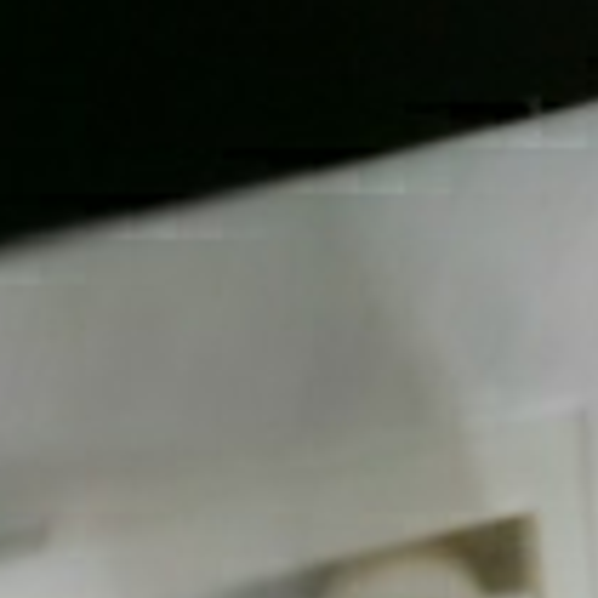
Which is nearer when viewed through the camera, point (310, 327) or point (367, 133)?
point (310, 327)

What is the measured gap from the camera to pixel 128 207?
14.4 cm

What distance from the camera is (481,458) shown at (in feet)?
0.36

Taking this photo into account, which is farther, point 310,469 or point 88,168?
point 88,168

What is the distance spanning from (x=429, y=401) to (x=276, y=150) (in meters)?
0.04

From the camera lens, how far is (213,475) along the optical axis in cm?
11.6

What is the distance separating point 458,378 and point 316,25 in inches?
1.71

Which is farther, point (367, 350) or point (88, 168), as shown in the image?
point (88, 168)

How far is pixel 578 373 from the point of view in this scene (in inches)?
4.25

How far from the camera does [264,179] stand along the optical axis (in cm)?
14.1

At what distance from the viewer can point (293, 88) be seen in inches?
5.48

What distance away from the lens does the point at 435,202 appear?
0.361ft

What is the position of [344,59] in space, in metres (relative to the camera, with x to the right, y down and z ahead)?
(0.007, -0.020, 0.138)

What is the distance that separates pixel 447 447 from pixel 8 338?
0.06m

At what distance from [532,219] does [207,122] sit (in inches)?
2.16

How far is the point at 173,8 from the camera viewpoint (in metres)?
0.14

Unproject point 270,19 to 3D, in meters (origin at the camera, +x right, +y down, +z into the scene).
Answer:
(-0.004, -0.024, 0.139)

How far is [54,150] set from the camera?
0.15m

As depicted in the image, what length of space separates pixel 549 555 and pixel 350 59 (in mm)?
53

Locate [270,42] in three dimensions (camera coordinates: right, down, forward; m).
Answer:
(-0.004, -0.022, 0.140)
